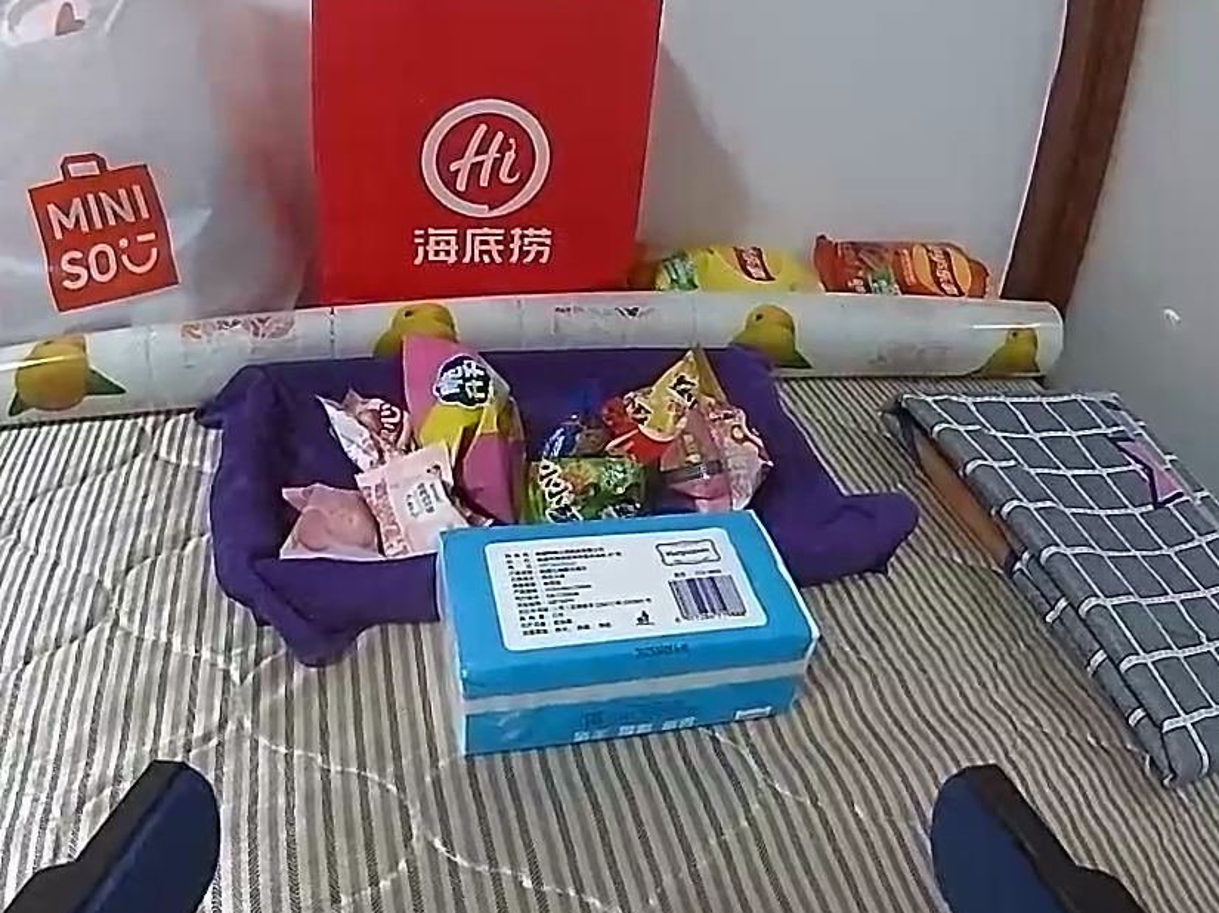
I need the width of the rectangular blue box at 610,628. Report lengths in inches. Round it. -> Just about 4 inches.
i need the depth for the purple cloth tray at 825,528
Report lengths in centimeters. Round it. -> Roughly 48 centimeters.
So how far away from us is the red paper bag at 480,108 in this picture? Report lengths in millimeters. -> It's roughly 543 millimeters from the lens.
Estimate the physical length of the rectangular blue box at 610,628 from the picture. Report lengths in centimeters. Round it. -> Estimated 16 centimeters.
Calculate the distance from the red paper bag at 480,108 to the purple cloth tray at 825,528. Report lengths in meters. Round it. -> Close to 0.34 meters.
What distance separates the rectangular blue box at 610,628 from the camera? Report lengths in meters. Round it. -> I'd estimate 0.37 meters.
